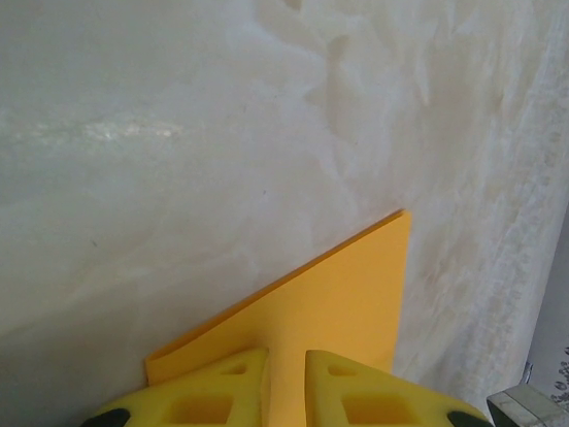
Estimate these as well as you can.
When the surface at (x=539, y=83) and the surface at (x=292, y=205) are compared by distance to the camera, the closer is the surface at (x=292, y=205).
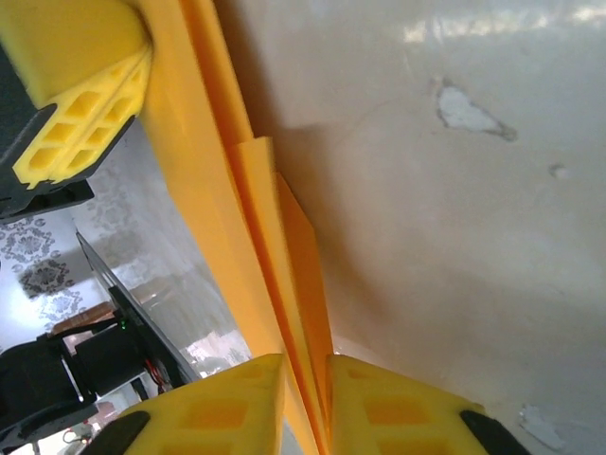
When the surface at (x=186, y=172) and the surface at (x=370, y=148) are compared by distance to the camera, the closer is the surface at (x=370, y=148).
